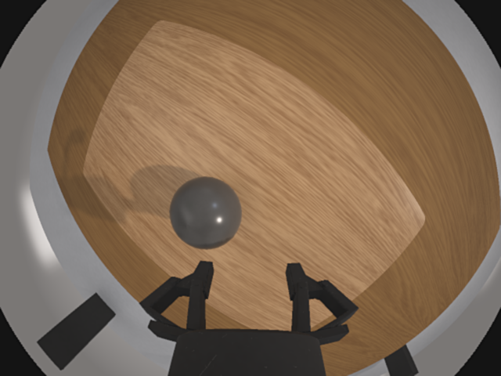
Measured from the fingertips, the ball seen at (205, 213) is 5 cm away.
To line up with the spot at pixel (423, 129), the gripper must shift right.
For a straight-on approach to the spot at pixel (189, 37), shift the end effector 8 cm to the left and 22 cm up.
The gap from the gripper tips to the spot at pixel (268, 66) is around 19 cm.
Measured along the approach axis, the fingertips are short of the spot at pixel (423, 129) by 7 cm.
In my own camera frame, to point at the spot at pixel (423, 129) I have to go up.
